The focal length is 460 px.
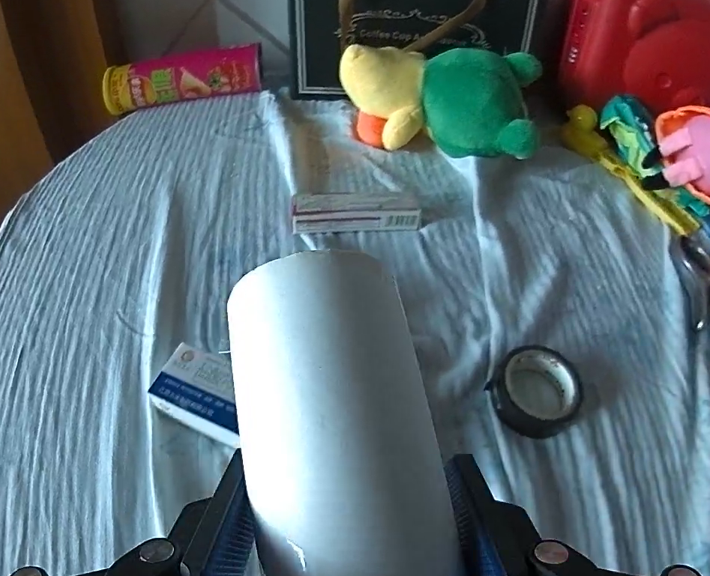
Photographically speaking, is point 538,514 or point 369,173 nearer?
point 538,514

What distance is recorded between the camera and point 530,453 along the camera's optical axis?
0.748ft

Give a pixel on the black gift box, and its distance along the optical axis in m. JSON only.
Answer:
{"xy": [411, 26], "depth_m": 0.437}

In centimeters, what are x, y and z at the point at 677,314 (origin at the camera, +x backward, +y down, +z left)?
(-29.6, 1.3, -25.0)

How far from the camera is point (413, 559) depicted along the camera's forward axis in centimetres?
7.7

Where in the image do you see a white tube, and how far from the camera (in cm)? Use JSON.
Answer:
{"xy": [342, 468], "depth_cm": 8.5}

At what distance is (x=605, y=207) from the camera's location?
1.272 ft

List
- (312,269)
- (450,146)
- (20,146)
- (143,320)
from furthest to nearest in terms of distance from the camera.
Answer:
(20,146), (450,146), (143,320), (312,269)

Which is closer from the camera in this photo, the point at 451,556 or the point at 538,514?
the point at 451,556

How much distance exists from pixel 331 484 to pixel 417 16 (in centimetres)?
48.1

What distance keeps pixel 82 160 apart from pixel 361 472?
0.511 meters

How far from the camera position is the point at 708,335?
287 mm

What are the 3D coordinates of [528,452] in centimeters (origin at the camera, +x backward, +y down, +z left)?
(-22.8, 8.8, -9.5)

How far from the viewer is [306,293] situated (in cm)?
10.5

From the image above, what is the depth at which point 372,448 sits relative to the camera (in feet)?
0.290

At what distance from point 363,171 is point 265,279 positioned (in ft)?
1.037

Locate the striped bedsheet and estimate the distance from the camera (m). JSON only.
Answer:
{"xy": [64, 431], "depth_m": 0.233}

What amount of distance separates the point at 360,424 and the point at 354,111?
0.454 metres

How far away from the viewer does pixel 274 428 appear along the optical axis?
0.305 feet

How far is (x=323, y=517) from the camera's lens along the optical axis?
0.081m
